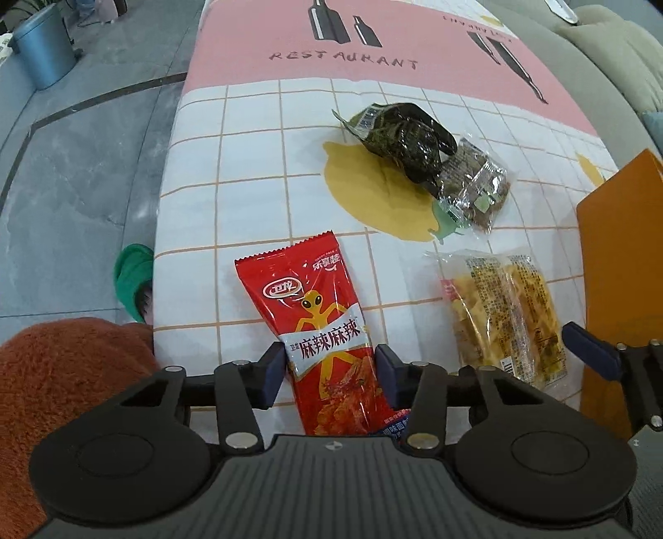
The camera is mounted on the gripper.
Question: Is there a checked tablecloth in view? Return a boolean.
Answer: True

Question: If you measured straight from point (235,153) to point (482,187) with a ruler, what would you get?
Answer: 7.4 inches.

Question: Find a red spicy-snack packet. Give the pixel, then the depth in inches.
Answer: (323,332), 5.9 inches

